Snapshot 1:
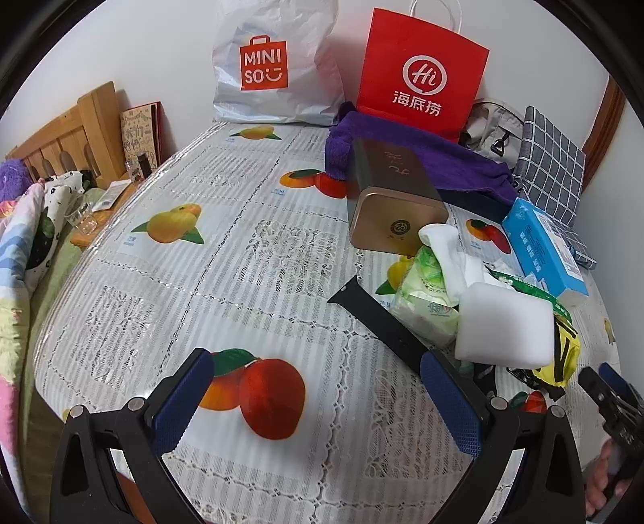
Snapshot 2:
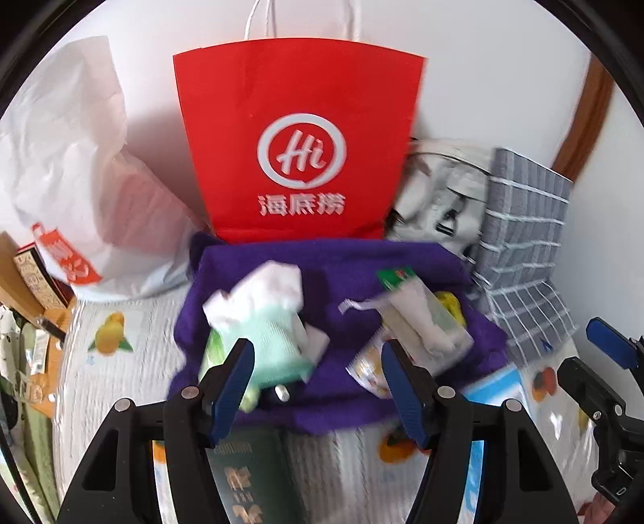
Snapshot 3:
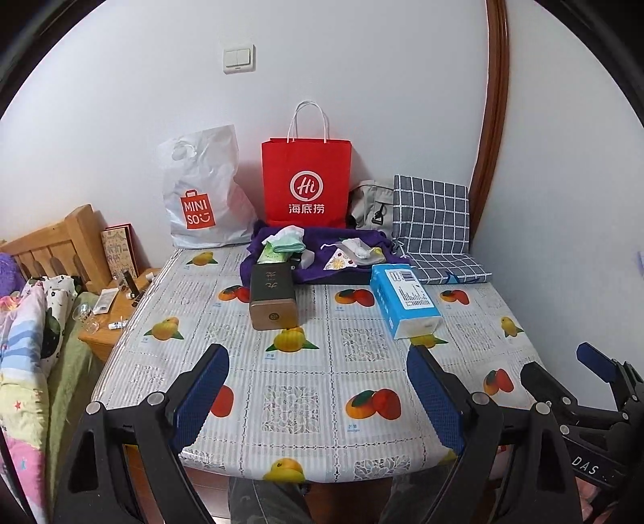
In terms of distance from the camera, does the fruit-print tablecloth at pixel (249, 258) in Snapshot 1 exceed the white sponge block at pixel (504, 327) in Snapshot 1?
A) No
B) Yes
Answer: B
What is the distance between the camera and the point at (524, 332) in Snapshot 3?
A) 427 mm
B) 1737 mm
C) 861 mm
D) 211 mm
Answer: A
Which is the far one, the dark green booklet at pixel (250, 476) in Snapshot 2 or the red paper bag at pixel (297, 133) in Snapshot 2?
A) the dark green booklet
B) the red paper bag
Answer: B
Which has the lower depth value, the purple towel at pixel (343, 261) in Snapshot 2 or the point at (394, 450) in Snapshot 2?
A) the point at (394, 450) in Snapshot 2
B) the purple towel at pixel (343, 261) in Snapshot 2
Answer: A
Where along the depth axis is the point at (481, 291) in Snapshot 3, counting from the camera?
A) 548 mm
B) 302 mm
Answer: A
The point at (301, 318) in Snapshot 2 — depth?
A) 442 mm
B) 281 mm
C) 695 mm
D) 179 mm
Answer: B
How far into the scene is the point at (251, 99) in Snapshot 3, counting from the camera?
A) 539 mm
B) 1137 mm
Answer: A
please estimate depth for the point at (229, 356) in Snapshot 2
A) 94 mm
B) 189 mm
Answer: A
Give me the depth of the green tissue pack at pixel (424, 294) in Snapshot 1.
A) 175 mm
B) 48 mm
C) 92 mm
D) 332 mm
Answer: A
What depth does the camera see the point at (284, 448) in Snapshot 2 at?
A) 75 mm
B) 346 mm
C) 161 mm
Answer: C
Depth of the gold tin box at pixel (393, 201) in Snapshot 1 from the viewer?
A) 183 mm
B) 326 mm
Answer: A
